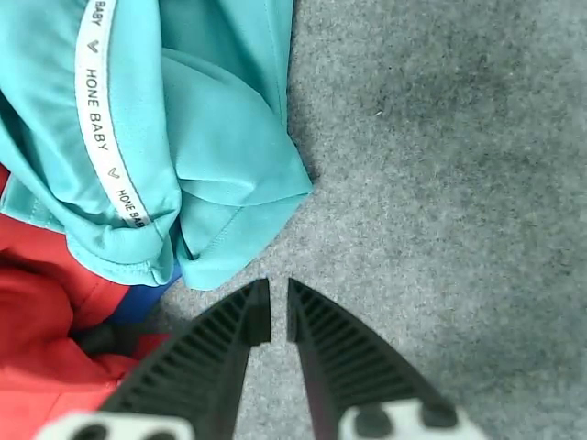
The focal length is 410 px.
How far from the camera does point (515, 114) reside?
22.1 centimetres

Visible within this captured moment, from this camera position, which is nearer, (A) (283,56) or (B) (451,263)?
(A) (283,56)

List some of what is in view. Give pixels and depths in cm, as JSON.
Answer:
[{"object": "red garment", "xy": [36, 329], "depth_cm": 19.0}, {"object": "crumpled teal knit shirt", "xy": [220, 137], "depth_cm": 17.4}, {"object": "blue garment", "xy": [141, 302], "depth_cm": 24.3}]

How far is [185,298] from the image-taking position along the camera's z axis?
25.7cm

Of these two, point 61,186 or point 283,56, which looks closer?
point 61,186

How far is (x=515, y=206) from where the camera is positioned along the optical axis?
230 mm

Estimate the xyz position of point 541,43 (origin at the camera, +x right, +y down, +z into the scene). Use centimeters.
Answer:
(12.9, -9.2, 21.4)

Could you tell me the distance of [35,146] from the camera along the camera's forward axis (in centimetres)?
14.9

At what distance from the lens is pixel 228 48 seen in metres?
0.209

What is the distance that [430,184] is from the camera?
9.13 inches

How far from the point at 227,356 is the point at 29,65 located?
115 millimetres

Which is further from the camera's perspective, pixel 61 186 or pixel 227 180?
pixel 227 180

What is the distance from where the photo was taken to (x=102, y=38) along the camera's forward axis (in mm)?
147

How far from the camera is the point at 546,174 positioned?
22.5 centimetres

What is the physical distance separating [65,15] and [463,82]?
0.613 feet

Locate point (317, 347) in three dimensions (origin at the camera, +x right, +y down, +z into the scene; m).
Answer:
(0.006, 0.030, 0.098)

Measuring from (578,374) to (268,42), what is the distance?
25.6cm

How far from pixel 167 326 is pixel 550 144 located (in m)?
0.245
